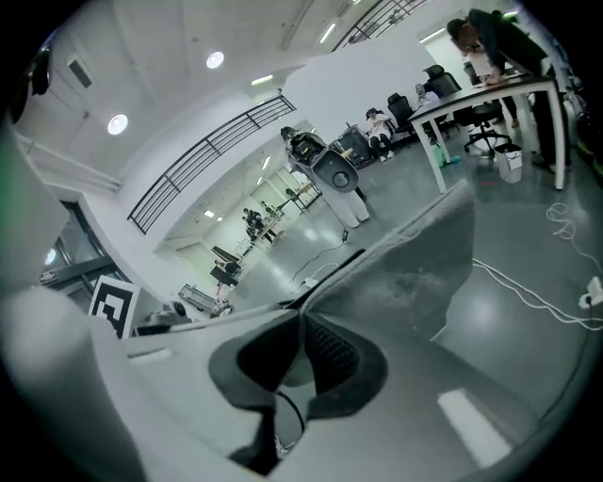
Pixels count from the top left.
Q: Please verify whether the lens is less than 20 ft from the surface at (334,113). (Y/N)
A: Y
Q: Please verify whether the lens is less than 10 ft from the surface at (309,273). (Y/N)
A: Y
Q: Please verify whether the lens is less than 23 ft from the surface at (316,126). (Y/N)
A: Y
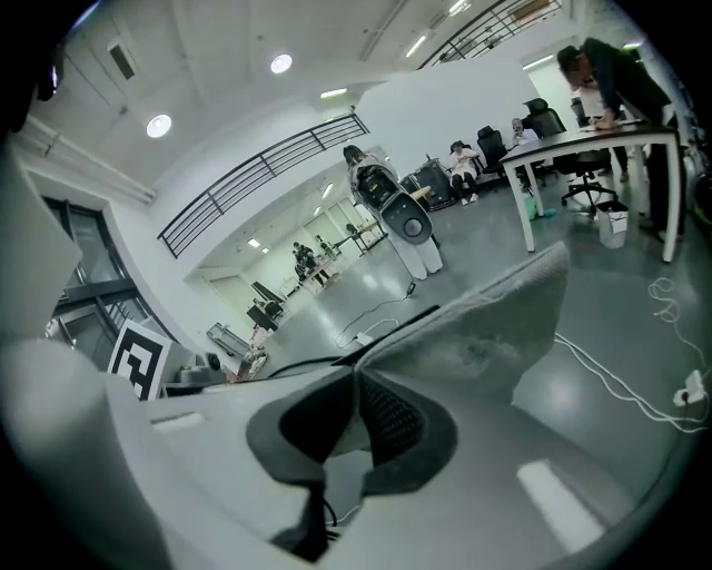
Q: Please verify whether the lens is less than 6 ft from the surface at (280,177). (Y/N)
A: N
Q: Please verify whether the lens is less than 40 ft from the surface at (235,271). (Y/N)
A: Y
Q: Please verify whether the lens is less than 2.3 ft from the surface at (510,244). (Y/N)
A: N
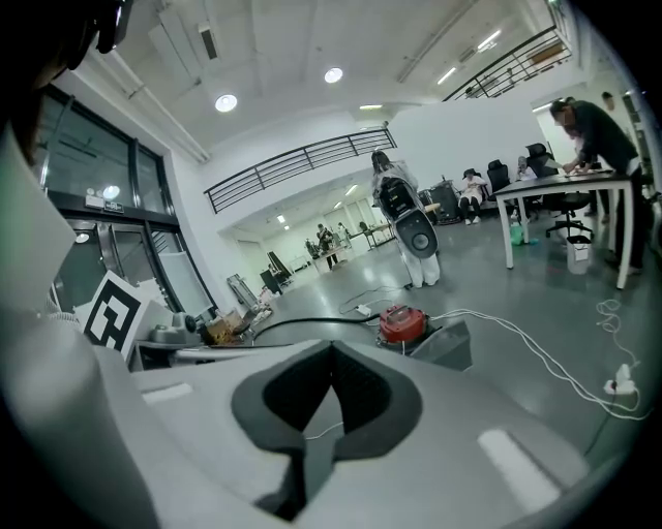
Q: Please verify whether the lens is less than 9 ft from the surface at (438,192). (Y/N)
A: N
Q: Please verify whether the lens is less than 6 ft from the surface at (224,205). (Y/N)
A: N
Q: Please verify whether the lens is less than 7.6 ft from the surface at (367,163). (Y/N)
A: N
